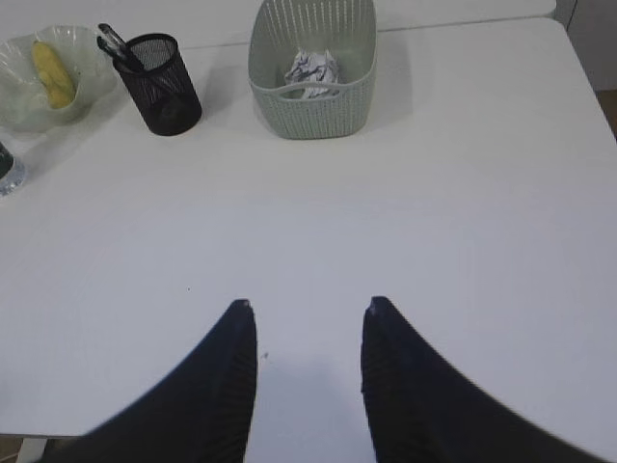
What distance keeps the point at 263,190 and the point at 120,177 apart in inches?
7.71

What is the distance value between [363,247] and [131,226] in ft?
0.91

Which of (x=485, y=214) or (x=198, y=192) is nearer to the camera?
(x=485, y=214)

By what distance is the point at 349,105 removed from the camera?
0.55 m

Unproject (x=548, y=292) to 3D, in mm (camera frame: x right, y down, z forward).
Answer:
(224, 75, 449)

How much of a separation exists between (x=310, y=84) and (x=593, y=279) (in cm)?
34.1

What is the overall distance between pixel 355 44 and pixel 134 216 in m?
0.39

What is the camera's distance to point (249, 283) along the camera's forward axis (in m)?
0.50

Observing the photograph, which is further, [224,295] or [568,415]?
[224,295]

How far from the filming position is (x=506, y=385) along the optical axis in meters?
0.41

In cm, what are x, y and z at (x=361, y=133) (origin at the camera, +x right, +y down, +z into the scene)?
(6.5, -10.2, 60.2)

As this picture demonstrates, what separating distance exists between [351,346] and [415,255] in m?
0.12

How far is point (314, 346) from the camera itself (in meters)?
0.45

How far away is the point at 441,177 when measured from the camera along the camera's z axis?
1.789ft

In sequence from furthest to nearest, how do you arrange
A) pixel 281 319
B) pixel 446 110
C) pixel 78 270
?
pixel 446 110
pixel 78 270
pixel 281 319

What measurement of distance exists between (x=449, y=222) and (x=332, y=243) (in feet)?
0.42

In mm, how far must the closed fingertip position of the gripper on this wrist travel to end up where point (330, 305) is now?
356

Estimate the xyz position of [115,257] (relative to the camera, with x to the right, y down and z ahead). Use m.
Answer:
(-0.221, 0.049, 0.540)

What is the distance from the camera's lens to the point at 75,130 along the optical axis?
0.68 metres

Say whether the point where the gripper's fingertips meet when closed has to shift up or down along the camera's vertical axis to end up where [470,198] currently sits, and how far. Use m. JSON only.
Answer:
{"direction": "up", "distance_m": 0.042}

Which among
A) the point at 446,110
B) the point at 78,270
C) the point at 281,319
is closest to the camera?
the point at 281,319

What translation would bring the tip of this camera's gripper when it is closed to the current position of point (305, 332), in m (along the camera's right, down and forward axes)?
(-0.004, 0.089, 0.336)

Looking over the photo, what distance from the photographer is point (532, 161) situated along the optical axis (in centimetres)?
54.0

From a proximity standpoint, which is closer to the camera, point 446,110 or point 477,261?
point 477,261

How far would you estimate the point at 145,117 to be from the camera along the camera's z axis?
634mm

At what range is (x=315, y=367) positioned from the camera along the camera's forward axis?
437 mm

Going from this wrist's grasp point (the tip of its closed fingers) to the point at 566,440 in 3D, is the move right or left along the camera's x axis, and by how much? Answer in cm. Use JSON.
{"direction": "right", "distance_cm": 20.4}
